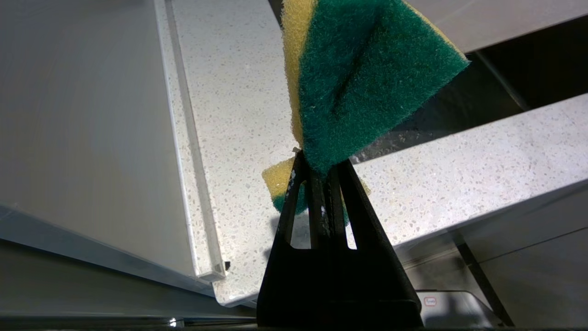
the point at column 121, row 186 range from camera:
0.201 m
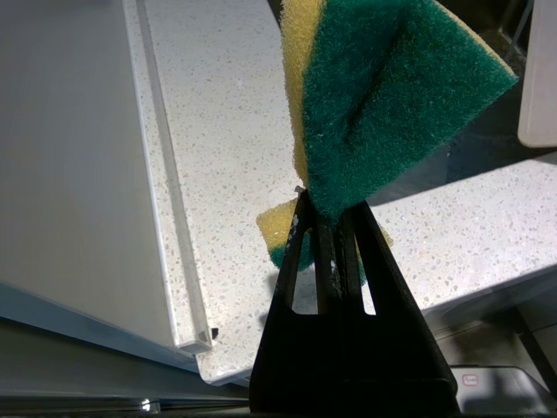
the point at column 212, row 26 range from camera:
0.495 m
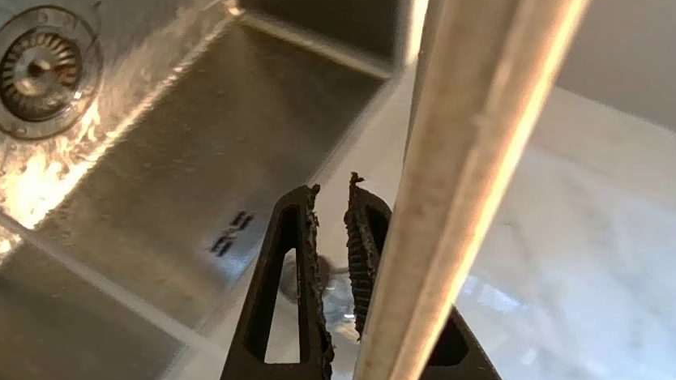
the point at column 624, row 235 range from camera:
0.591 m
